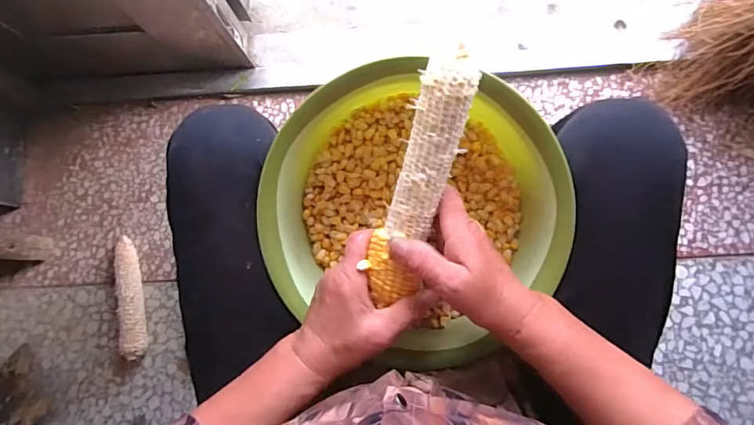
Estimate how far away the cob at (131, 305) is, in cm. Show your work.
Edge pixels: (125, 235), (133, 360)
True size ≈ 22.6 cm
Size in the image = √((133 - 125)² + (360 - 235)²) = 125 px
Focal length ≈ 460 px
Depth = focal length · true size / size in the image = 460 · 22.6 / 125 = 83.2 cm
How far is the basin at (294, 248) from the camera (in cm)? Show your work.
Edge pixels: (255, 215), (576, 215)
True size ≈ 29.1 cm
Size in the image = 576 - 255 = 321 px
Depth = focal length · true size / size in the image = 460 · 29.1 / 321 = 41.7 cm
